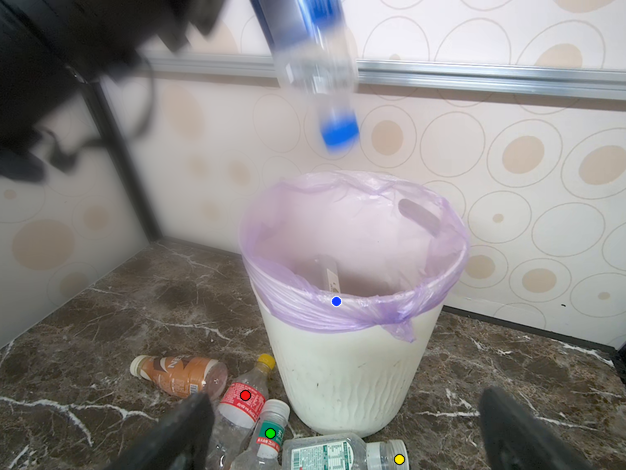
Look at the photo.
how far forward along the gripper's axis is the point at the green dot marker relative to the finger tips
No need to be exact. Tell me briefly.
Roughly 17 centimeters.
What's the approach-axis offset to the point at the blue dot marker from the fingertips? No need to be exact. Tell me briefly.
12 centimeters ahead.
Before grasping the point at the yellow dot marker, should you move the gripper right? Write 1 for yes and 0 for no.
1
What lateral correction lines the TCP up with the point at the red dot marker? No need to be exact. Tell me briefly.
Something like 14 centimeters left.
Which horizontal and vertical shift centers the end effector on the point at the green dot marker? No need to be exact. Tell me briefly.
10 centimeters left and 29 centimeters down should do it.
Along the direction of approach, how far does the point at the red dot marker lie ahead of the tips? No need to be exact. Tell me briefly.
Estimated 21 centimeters.
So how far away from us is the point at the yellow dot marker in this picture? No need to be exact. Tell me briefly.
36 centimeters.
